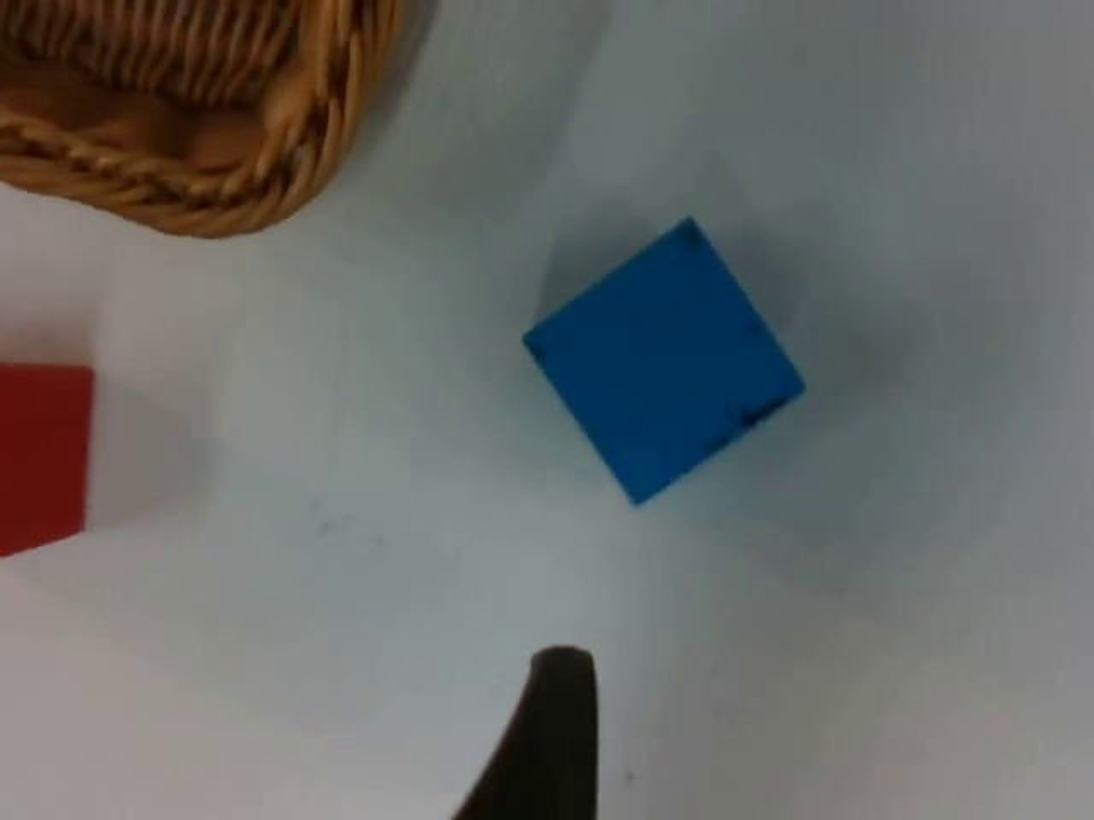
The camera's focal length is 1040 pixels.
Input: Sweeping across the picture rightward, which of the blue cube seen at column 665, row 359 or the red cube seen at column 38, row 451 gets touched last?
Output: The blue cube
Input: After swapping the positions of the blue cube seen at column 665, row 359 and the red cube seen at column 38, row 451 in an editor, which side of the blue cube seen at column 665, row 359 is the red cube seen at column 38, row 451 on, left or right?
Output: Right
